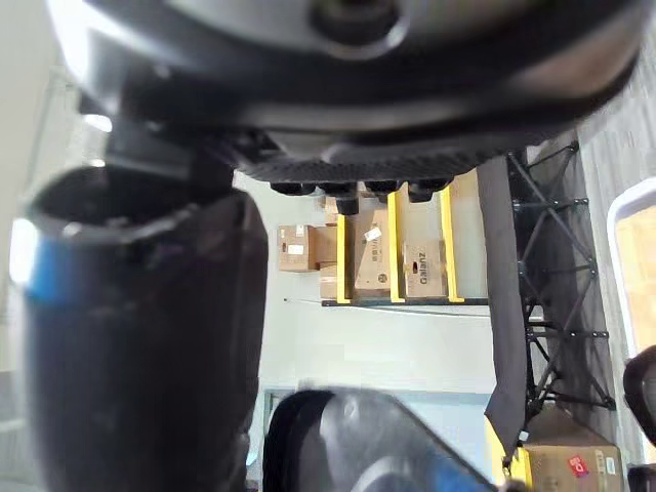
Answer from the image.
[request] quick q: point (98,357) under 6 inches from the cam? (yes/no)
[reply] Yes
[request] Estimate the camera's range to point (190,396). (in inches) Just the number.
[reply] 2.8
[request] Please determine whether point (152,26) is closer to the camera than point (223,249). (yes/no)
[reply] Yes
[request] Point (612,37) is how far from the camera in inches? Just the number.
[reply] 1.8
[request] depth of point (48,197)
(in inches) Just the number.
[reply] 2.5
